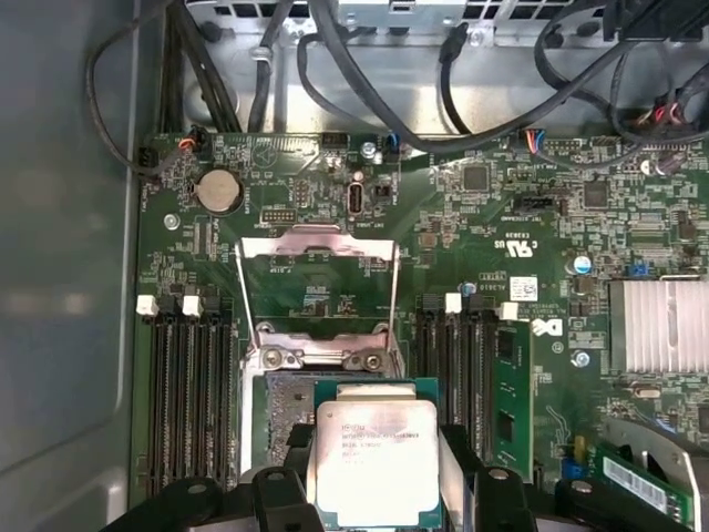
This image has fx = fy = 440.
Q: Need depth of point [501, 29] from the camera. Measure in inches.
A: Point [501, 29] sits about 9.0 in away.
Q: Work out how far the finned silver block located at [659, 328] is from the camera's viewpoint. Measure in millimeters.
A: Maybe 193 mm.
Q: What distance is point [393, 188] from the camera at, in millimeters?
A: About 212 mm from the camera.
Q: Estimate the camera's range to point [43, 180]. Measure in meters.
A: Point [43, 180] sits about 0.150 m away.
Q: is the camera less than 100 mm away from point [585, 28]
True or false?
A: false
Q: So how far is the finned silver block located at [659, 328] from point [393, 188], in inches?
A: 5.3 in
